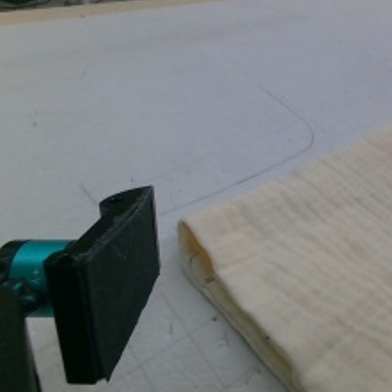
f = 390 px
Estimate, in the real 3D scene, the distance from the surface at (338, 137) to the surface at (137, 259). Measure in centimeters. Write numbers in words.
Answer:
Nineteen centimetres
Quick one: depth of the surface at (350, 21), in centimeters? Write numbers in words.
Answer:
Thirty-nine centimetres
The surface at (137, 259) is how far from the camera, in centimeters? Write numbers in words.
Answer:
Nine centimetres
Give me the range from the camera to the surface at (338, 137). Measure in centimeters. Write numbers in words.
Answer:
Twenty-four centimetres
in the picture how much farther away the surface at (66, 190) is than the surface at (250, 249)
Measure in centimeters. Write numbers in words.
Answer:
Three centimetres
Looking at this photo, what's the depth of the surface at (265, 50), in centimeters? Write numbers in words.
Answer:
Thirty-two centimetres
How much distance separates the camera from the surface at (355, 218), in centimeters? Write numbers in words.
Answer:
Nineteen centimetres
Next, the distance between the surface at (350, 21) and the surface at (265, 50). Measure in centimeters. Write numbers in words.
Answer:
Fourteen centimetres
